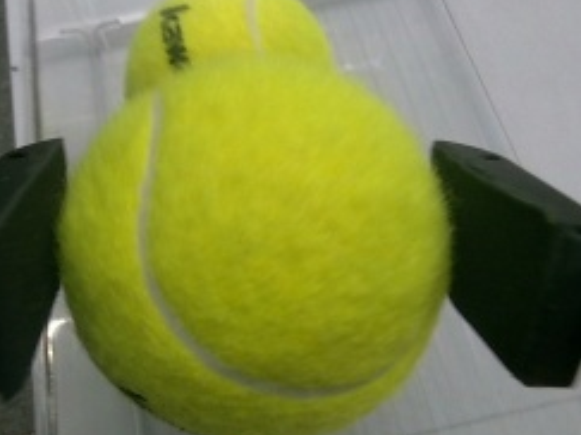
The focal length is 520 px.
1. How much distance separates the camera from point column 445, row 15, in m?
0.229 metres
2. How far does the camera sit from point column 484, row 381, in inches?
6.8 inches
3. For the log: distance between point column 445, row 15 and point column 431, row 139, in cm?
6.2 centimetres
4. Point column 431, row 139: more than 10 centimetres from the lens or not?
yes
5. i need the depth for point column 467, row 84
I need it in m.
0.216 metres
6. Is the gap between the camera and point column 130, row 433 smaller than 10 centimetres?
no
